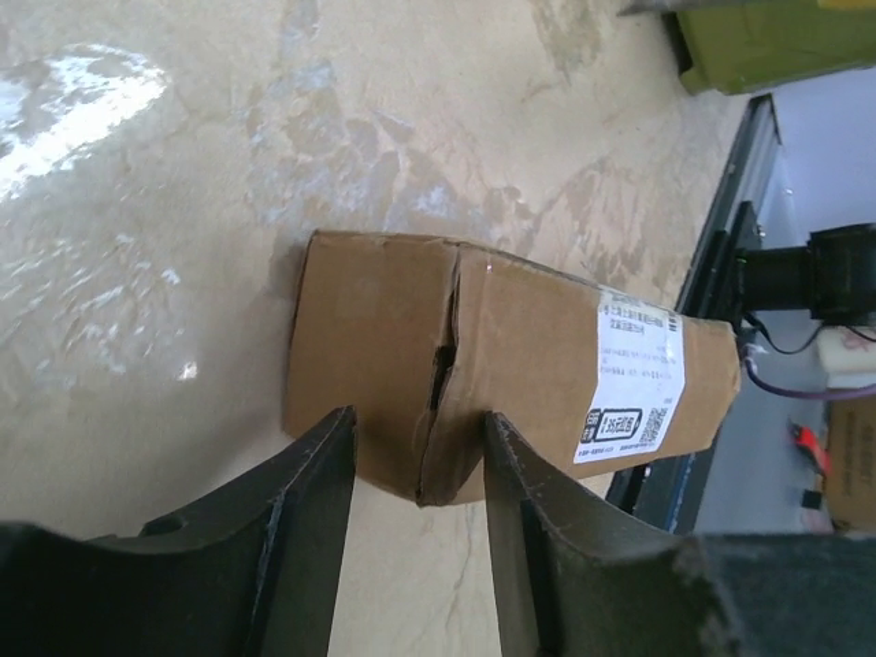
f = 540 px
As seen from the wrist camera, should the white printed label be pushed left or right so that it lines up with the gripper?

left

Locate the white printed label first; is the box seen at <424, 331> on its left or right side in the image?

left

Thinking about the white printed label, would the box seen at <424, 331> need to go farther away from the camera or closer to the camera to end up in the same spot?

farther

